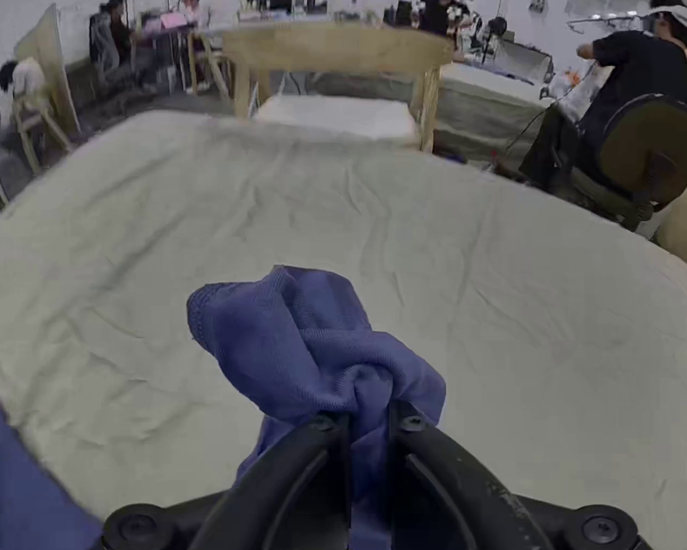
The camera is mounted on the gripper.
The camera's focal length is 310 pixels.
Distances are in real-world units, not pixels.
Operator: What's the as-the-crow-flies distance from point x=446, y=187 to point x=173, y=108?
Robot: 2834mm
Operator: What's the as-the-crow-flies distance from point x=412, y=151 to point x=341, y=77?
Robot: 1085mm
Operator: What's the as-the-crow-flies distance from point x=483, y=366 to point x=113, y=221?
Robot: 562mm
